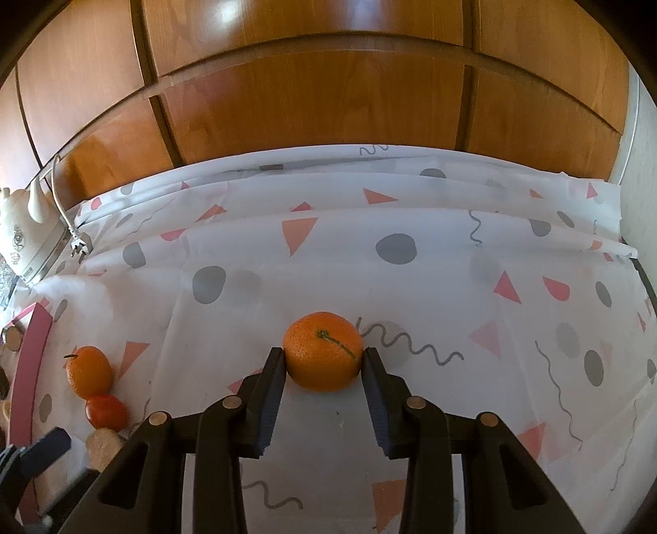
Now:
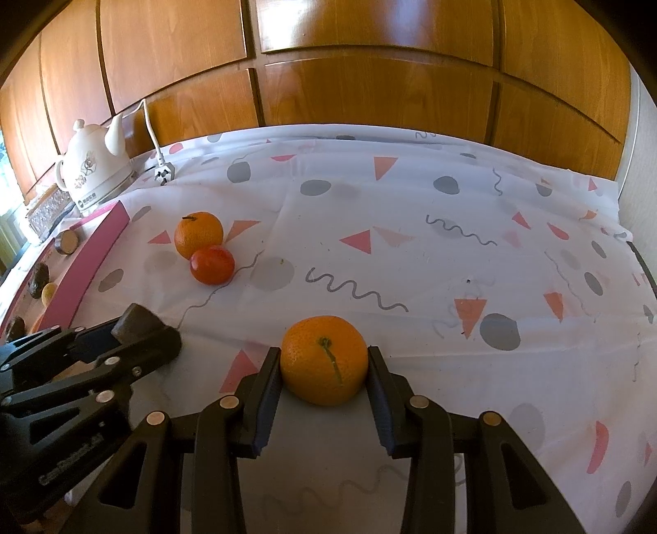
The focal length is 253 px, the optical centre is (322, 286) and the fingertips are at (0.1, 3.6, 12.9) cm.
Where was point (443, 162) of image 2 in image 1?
[391, 212]
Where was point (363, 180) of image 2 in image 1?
[270, 261]
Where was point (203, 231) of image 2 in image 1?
[87, 374]
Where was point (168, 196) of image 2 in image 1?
[77, 291]
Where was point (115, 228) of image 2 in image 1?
[41, 332]
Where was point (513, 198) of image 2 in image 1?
[497, 248]
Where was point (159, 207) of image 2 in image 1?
[72, 303]
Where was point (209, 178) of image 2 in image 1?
[110, 262]
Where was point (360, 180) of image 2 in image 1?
[267, 262]
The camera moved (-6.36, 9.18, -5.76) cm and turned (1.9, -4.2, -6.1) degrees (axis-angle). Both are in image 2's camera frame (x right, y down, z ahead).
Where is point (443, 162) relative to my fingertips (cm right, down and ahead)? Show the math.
Match in image 1: (391, 212)
Lens distortion: too large to triangulate
Depth by eye ≈ 22.5 cm
Right of the camera ≈ 13.0 cm
Down from the camera ≈ -13.2 cm
From the fingertips = (right, down, depth) - fingertips = (13.0, -13.2, 22.5) - (0.1, 3.6, 12.9) = (12.9, -16.8, 9.6) cm
Is that point where the fingertips would close? no
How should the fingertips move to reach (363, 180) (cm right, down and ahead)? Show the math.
Match in image 1: (270, 261)
Lens distortion: too large to triangulate
Depth by eye ≈ 24.2 cm
Right of the camera ≈ 4.2 cm
Down from the camera ≈ -10.9 cm
From the fingertips = (right, down, depth) - fingertips = (4.2, -10.9, 24.2) - (0.1, 3.6, 12.9) = (4.1, -14.5, 11.3) cm
Is that point where the fingertips would close? no
